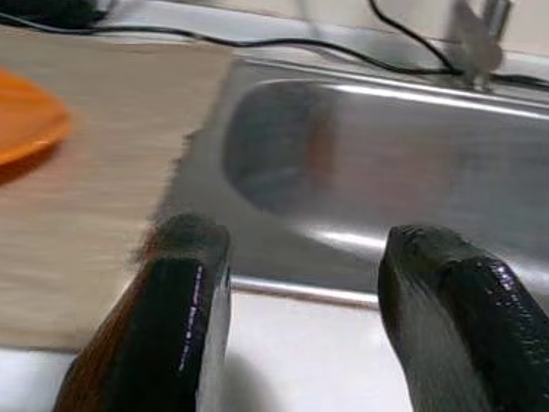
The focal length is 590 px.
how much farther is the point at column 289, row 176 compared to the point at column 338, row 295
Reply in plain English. The point at column 289, row 176 is 36.4 centimeters farther back.
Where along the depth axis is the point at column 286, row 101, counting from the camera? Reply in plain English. About 54.1 centimeters.
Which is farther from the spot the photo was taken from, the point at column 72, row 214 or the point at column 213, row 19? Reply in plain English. The point at column 213, row 19 is further away.
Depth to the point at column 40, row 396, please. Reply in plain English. 14.9 centimeters from the camera.
